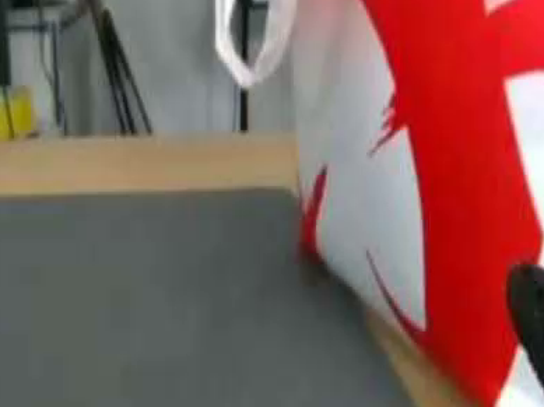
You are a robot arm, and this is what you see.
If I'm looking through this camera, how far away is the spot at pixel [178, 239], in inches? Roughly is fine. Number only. 21
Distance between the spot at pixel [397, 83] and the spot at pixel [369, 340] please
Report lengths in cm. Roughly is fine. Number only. 13
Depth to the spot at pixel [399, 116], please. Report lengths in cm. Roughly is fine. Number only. 32
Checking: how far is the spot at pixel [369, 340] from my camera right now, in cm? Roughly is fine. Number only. 41
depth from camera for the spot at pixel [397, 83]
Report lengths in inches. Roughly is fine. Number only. 12
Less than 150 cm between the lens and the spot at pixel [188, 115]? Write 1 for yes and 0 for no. 0
